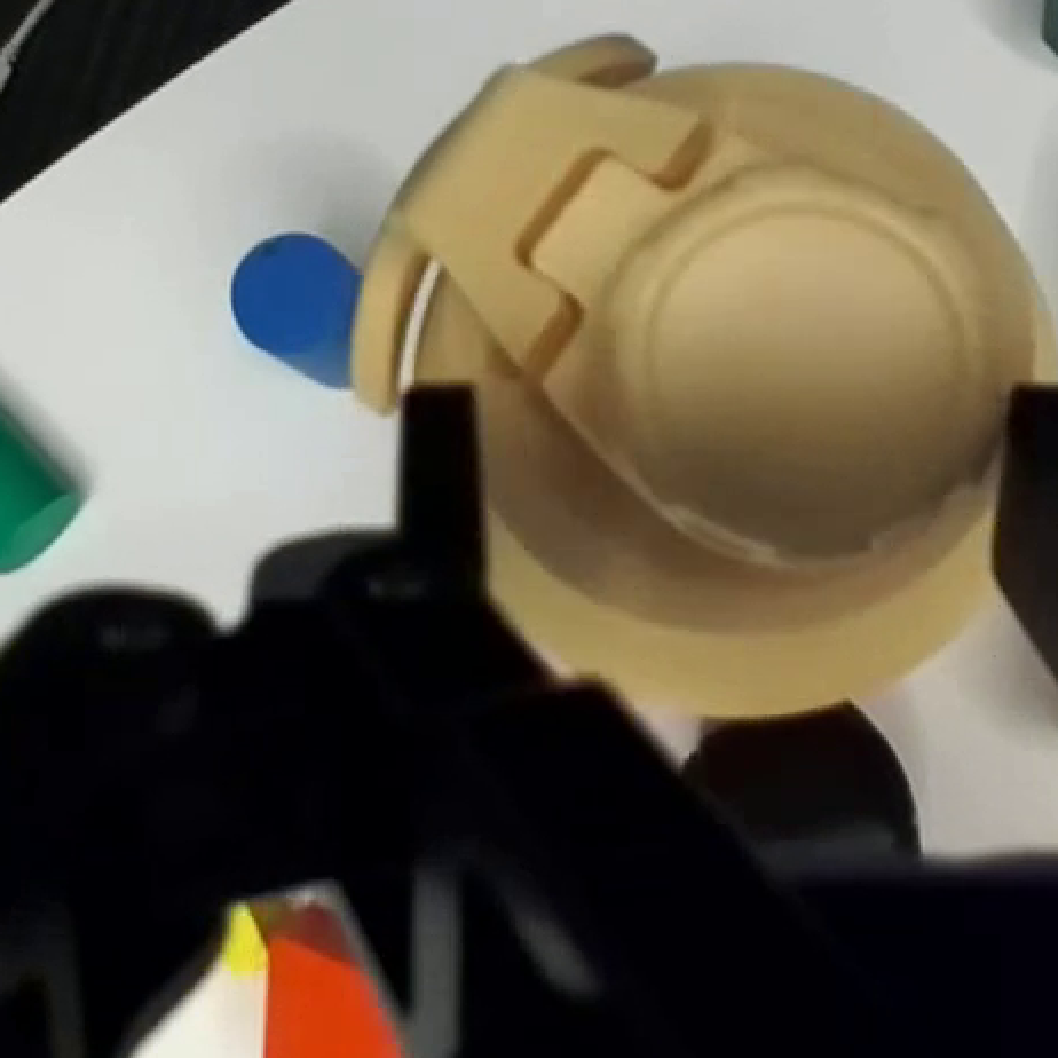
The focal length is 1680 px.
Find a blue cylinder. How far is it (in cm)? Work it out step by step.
Position in the image: (296, 285)
Edges: (287, 362), (300, 235)
Size in pixels = sqrt((300 - 287)**2 + (362 - 235)**2) = 128 px
True size ~ 2.9 cm
Distance = focal length * true size / size in pixels = 1680 * 2.9 / 128 = 38.1 cm
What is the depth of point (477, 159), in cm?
19.1
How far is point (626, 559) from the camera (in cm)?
19.0
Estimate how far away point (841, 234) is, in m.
0.17
